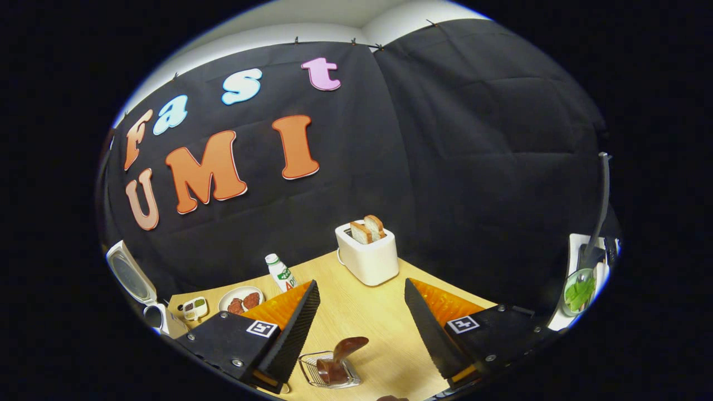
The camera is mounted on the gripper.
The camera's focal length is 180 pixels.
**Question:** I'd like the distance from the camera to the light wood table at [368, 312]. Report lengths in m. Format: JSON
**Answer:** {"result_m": 0.376}

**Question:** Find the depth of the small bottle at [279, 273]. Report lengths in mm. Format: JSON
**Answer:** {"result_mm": 413}

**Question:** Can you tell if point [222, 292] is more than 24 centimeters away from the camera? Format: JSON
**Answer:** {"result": true}

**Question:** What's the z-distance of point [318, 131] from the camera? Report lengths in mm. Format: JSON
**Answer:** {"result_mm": 714}

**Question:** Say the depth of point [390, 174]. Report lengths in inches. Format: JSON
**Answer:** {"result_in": 36.0}

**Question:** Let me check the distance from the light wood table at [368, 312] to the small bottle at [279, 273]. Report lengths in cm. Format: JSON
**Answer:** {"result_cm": 25.9}

